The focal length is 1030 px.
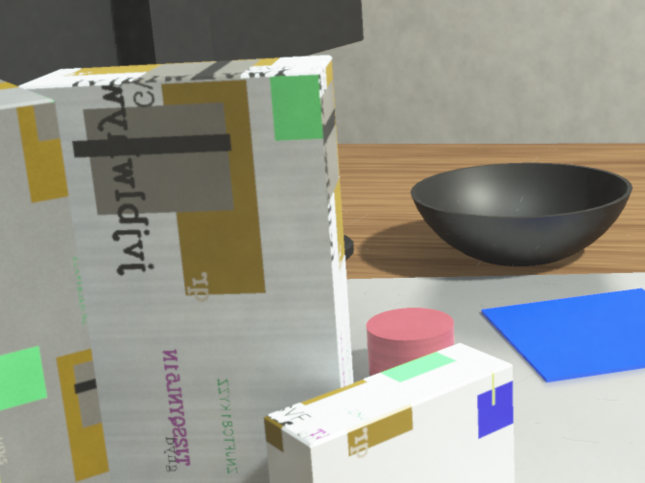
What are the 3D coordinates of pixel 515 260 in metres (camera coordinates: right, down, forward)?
(0.120, 0.012, 0.640)

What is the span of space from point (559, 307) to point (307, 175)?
305 mm

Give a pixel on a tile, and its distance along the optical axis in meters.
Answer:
(602, 334), 0.537 meters

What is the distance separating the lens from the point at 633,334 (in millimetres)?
534

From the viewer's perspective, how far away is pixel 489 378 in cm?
33.5

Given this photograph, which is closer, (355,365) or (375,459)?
(375,459)

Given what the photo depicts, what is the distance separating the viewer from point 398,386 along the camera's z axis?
1.080 ft

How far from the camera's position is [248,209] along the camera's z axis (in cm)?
31.9

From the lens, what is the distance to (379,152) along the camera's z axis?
1.01m

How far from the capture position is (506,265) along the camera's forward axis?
659 mm

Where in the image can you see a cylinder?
[406,336]

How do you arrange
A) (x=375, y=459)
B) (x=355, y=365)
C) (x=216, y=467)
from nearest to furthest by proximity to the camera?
(x=375, y=459)
(x=216, y=467)
(x=355, y=365)

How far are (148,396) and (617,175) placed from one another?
43.8 cm

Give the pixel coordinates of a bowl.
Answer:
[521,199]

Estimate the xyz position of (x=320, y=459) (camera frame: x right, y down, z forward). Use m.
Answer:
(-0.001, 0.063, 0.300)

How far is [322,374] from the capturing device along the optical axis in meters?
0.33

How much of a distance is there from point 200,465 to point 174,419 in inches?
0.73

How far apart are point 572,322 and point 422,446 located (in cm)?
25.6

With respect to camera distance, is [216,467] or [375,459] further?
[216,467]

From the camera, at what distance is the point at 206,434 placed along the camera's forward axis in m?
0.34
